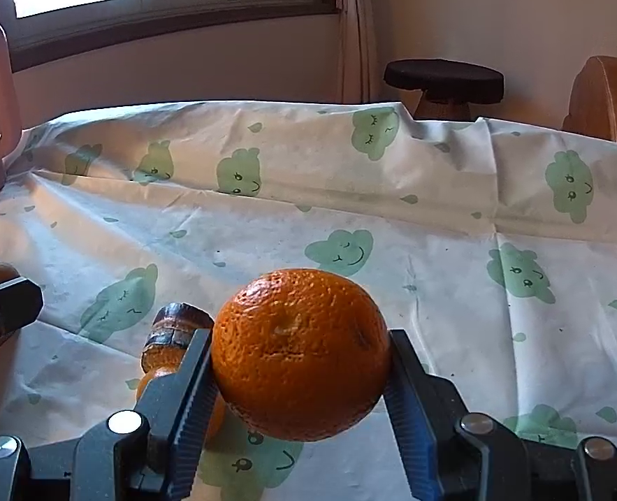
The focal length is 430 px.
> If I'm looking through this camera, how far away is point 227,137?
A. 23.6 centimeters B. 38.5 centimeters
B
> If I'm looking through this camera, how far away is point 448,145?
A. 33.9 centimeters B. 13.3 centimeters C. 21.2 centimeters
A
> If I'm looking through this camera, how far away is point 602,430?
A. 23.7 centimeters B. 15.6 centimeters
B
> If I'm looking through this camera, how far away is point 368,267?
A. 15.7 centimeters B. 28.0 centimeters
B
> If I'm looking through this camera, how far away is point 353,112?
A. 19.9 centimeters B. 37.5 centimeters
B
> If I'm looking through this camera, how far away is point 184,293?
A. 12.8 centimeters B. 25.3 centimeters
B
